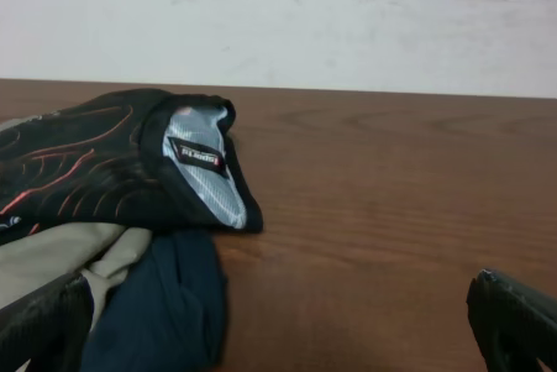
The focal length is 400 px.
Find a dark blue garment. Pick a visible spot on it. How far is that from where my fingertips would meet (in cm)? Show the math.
Where the fingertips would meet: pixel (278, 292), depth ≈ 9.5 cm
Dark blue garment: pixel (159, 329), depth ≈ 22.8 cm
Ahead = object depth − fingertip depth = 22.8 − 9.5 = 13.3 cm
Right of the fingertips ≈ -6.9 cm
Down from the fingertips ≈ 6.8 cm
Straight-line distance = √(ahead² + right² + down²) = √(13.3² + (-6.9)² + 6.8²) = 16.5 cm
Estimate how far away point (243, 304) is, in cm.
28.6
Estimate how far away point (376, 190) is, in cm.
40.1
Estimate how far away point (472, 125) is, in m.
0.522
